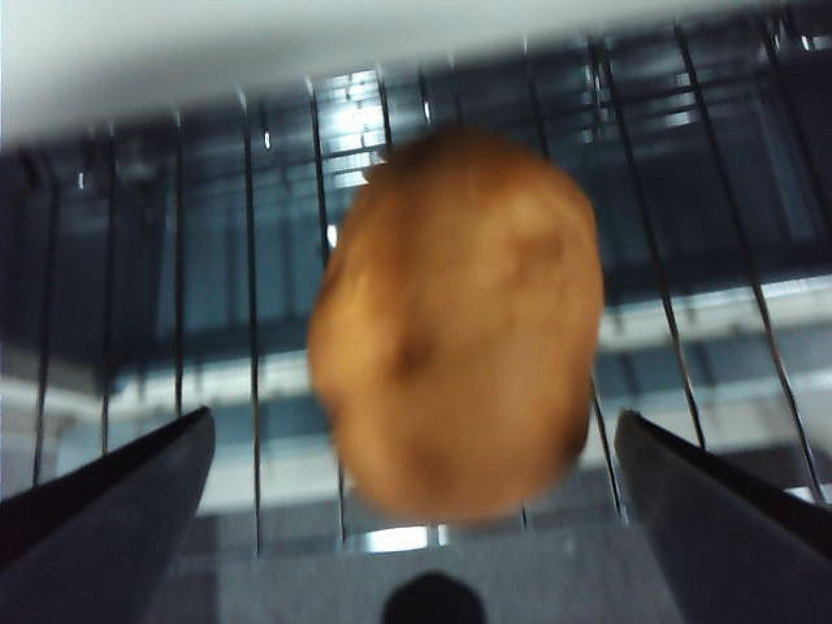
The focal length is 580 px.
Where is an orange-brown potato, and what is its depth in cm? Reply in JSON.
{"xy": [458, 315], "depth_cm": 10.8}
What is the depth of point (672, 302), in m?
0.21
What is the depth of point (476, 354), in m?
0.11
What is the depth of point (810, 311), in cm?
20.2
